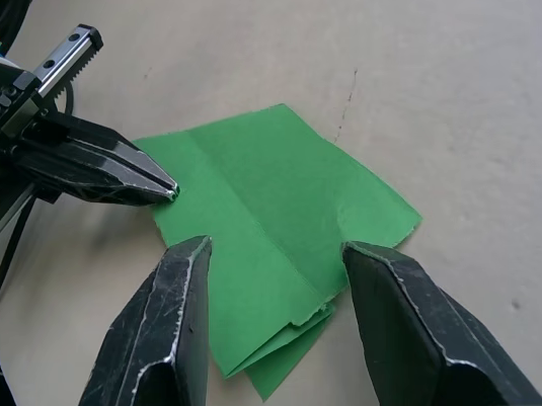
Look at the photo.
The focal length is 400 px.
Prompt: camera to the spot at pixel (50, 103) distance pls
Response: 17.0 centimetres

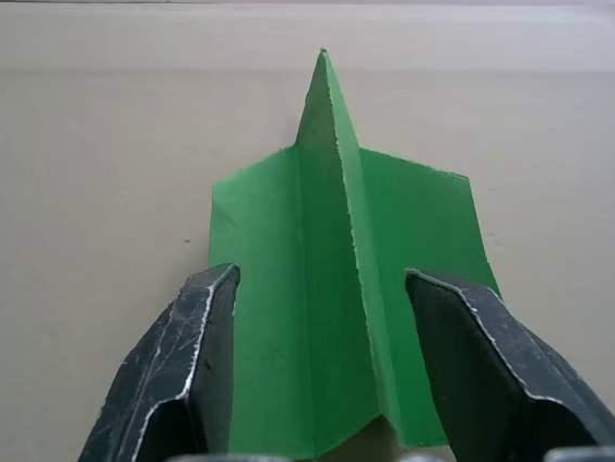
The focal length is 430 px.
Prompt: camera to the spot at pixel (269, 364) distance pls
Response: 11.8 centimetres

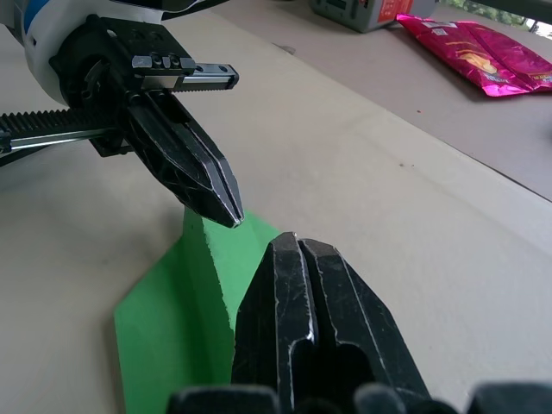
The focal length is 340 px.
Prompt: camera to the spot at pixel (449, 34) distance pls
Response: 38.6 centimetres

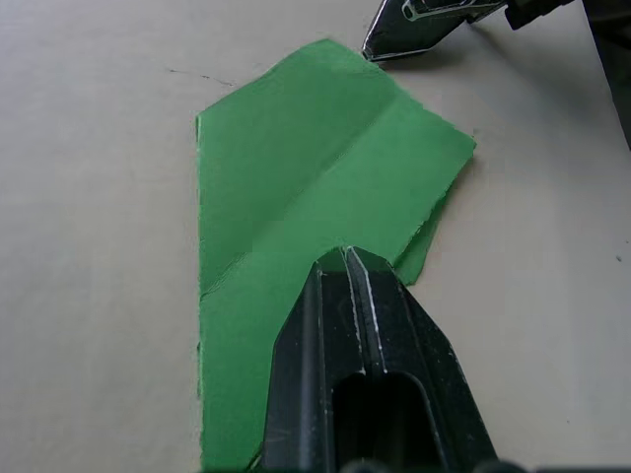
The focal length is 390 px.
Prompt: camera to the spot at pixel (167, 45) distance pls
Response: 13.2 centimetres

